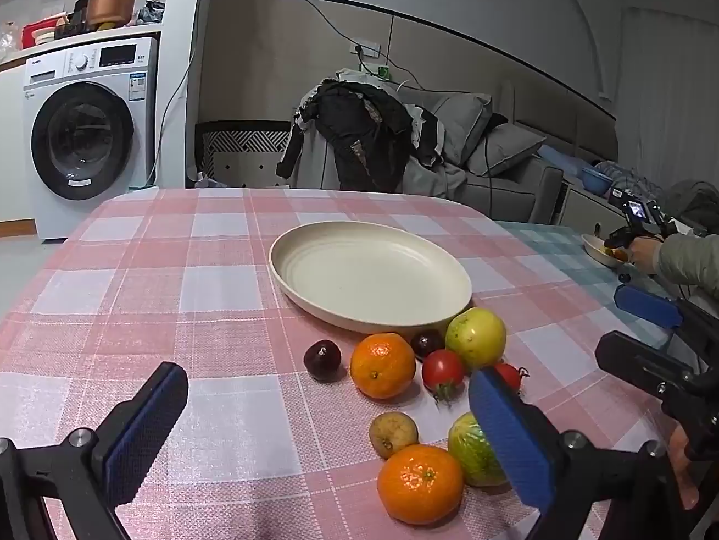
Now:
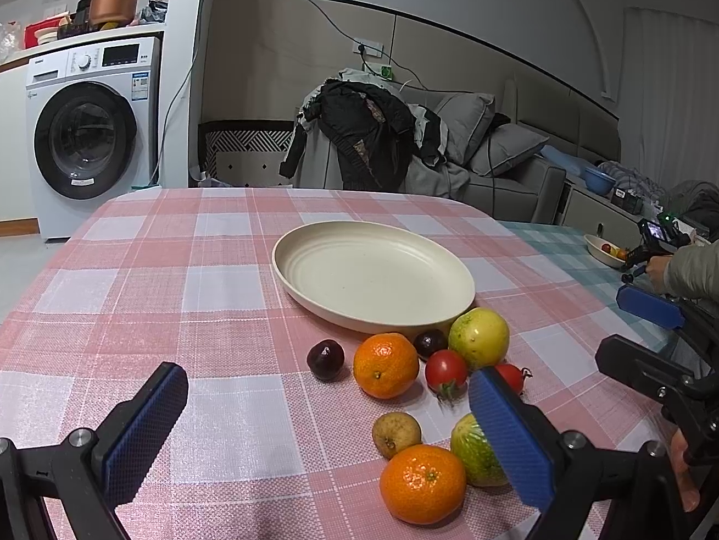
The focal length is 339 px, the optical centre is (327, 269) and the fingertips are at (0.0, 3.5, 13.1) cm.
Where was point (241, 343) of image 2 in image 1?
[238, 343]
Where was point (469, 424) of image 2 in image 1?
[466, 423]
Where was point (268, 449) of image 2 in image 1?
[266, 450]
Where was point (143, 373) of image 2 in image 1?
[140, 374]
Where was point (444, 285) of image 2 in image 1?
[441, 285]
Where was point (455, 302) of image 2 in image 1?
[452, 302]
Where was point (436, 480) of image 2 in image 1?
[434, 480]
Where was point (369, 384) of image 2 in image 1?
[367, 384]
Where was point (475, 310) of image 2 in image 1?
[472, 310]
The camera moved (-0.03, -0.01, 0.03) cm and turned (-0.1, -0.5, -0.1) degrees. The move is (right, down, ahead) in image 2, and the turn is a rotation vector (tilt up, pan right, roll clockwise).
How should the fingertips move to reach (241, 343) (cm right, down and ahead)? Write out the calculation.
Match in image 1: (238, 343)
Lens distortion: small
Corrected for the turn = (238, 343) rotated by (0.1, 0.5, 0.1) degrees = (241, 342)
Disparity in y = 342 - 343 = -1 px, too small to triangulate
Estimated depth ~ 24.8 cm
Right of the camera ~ -6.6 cm
Down from the camera ~ 5.6 cm
Offset = (right, down, depth) - fingertips = (-6.6, 5.6, 24.8) - (0.0, 3.5, 13.1) = (-6.6, 2.1, 11.7) cm
Would the fingertips close on that exact spot? no
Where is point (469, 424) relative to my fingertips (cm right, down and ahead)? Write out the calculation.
Match in image 1: (466, 423)
Lens distortion: too large to triangulate
Estimated depth ~ 15.2 cm
Right of the camera ~ 7.4 cm
Down from the camera ~ 8.1 cm
Offset = (right, down, depth) - fingertips = (7.4, 8.1, 15.2) - (0.0, 3.5, 13.1) = (7.4, 4.6, 2.1) cm
Would the fingertips close on that exact spot? no
